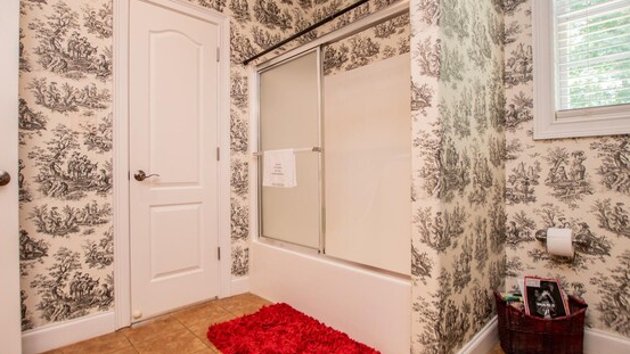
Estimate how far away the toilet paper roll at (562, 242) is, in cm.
162.2
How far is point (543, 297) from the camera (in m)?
1.617
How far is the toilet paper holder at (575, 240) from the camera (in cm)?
162.8
